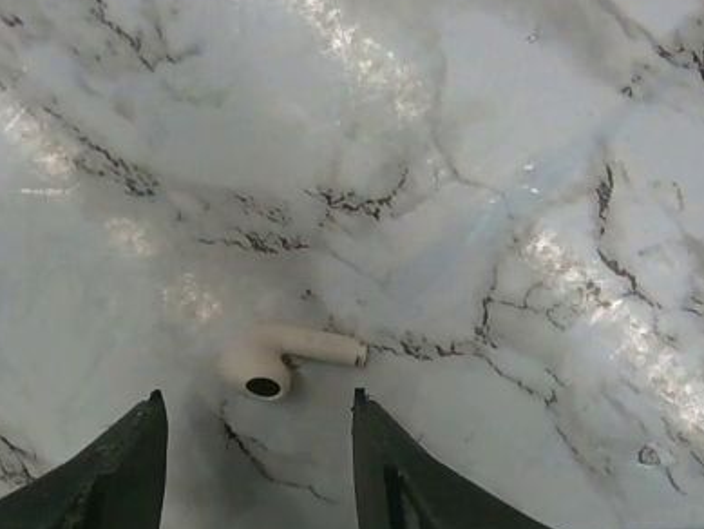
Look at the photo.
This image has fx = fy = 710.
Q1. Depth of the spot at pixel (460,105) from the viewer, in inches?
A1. 6.0 in

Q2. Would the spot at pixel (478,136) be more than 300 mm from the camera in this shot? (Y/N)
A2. N

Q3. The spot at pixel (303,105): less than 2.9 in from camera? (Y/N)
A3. N

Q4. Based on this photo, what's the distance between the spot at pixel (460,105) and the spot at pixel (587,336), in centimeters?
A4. 5.5 cm

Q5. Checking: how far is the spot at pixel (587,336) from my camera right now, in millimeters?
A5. 155 mm

